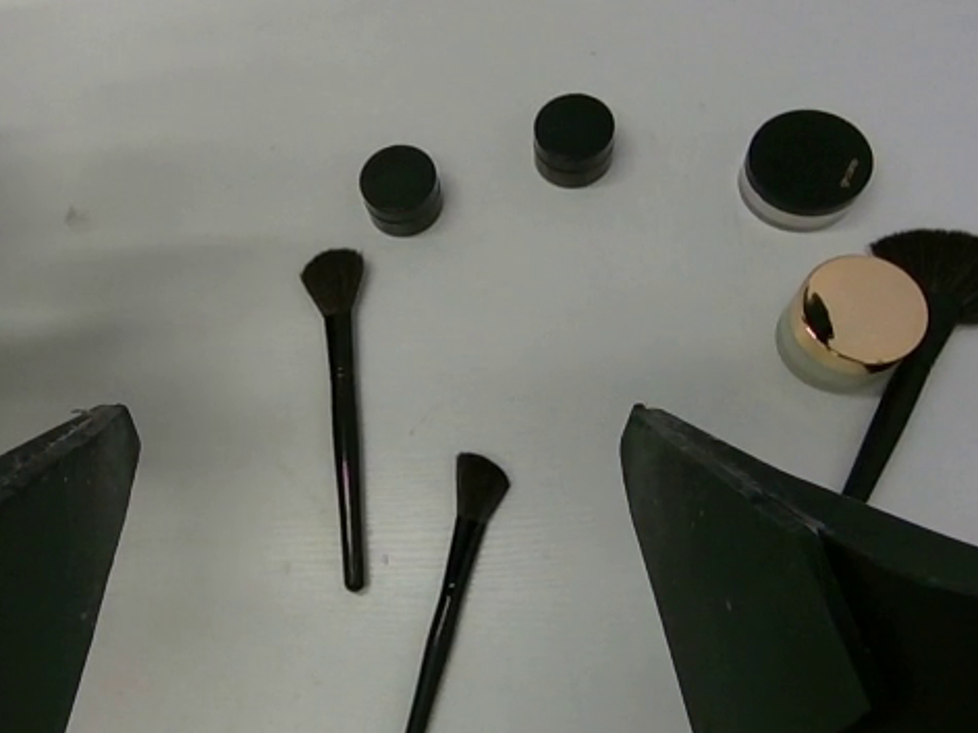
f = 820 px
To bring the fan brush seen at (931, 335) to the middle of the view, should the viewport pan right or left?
Right

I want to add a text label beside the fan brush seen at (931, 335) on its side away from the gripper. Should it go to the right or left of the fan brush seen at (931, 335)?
Right

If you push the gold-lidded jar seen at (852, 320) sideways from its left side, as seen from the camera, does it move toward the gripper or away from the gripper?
Away from the gripper

